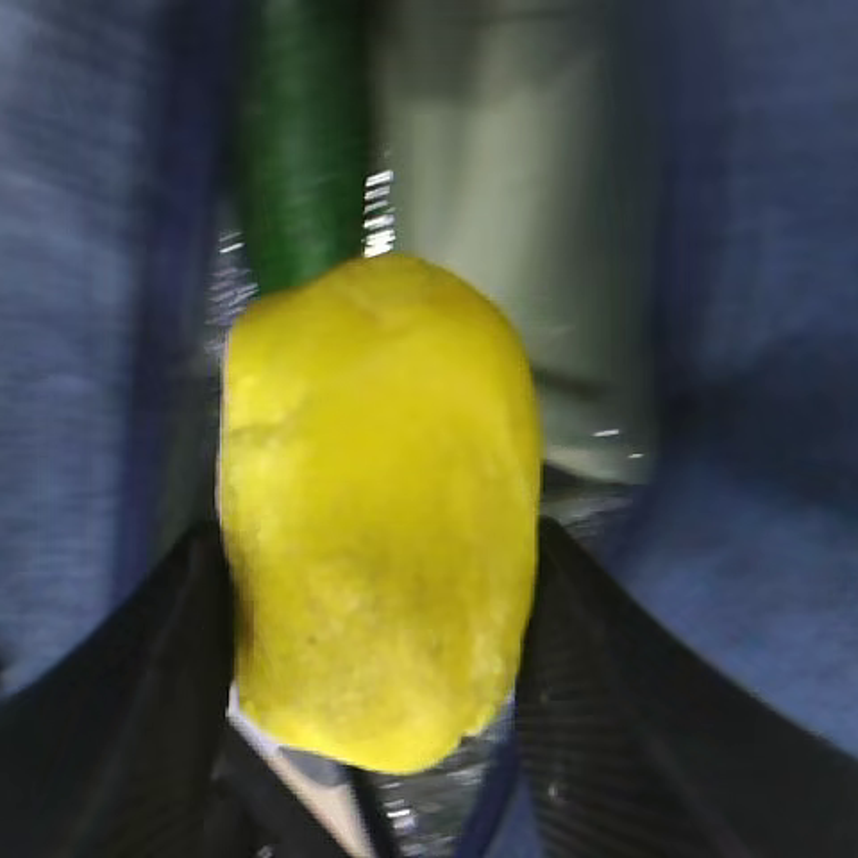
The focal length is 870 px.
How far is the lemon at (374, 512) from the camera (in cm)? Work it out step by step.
Real span ≈ 3.7 cm
Edge pixels: (219, 505), (536, 520)
Span in the image = √((536 - 219)² + (520 - 505)²) = 317 px
Depth = focal length · real span / span in the image = 870 · 3.7 / 317 = 10.2 cm
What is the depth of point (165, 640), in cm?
8.6
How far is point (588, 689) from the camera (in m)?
0.084
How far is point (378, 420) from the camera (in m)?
0.095
